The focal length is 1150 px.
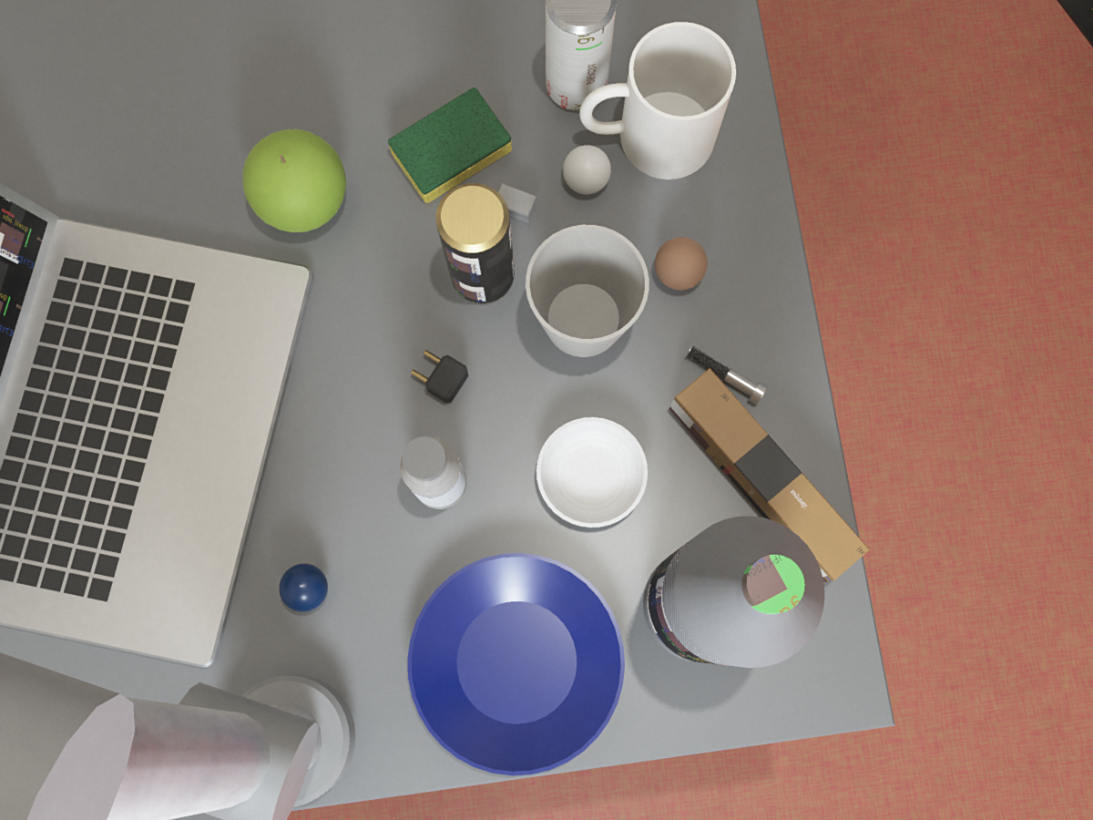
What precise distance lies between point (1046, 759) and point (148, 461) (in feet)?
4.053

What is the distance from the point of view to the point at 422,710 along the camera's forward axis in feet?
2.831

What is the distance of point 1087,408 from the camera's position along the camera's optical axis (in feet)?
5.339

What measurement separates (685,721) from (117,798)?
533 millimetres

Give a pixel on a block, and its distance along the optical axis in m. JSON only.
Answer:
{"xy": [518, 202], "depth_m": 0.950}

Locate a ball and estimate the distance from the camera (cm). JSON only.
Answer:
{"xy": [680, 263], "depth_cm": 91.4}

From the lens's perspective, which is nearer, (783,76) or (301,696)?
(301,696)

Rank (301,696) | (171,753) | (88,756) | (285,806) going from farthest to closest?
(301,696) → (285,806) → (171,753) → (88,756)

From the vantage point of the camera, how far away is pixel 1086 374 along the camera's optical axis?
5.372 ft

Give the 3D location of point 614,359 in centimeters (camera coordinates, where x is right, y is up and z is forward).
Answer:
(5.6, 4.1, 94.1)

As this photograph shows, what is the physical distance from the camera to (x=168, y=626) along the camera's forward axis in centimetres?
88.7

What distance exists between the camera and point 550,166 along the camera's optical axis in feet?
3.199

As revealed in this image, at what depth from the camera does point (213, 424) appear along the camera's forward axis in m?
0.919

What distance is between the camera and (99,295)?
3.085ft

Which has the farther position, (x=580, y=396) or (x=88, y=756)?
(x=580, y=396)

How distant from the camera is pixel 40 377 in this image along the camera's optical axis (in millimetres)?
926

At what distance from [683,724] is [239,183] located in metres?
0.574

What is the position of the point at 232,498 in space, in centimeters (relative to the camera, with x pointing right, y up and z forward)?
(-24.7, -7.0, 90.7)

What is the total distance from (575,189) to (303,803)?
52.2 centimetres
